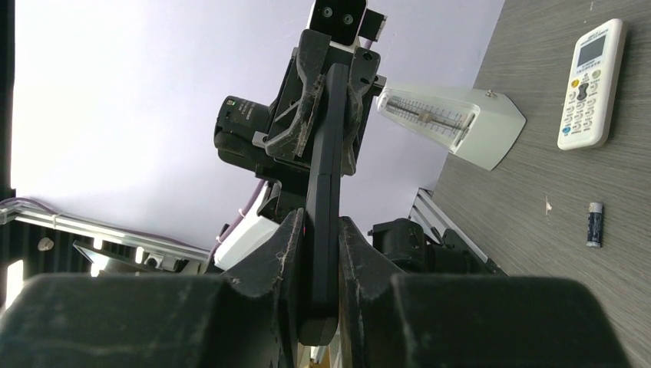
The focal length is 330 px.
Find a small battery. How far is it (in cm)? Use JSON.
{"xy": [595, 218], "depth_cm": 30.7}
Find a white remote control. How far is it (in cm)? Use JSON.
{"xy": [599, 45], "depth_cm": 33.5}
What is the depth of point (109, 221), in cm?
79.4
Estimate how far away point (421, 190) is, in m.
0.78
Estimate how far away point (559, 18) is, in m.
0.44
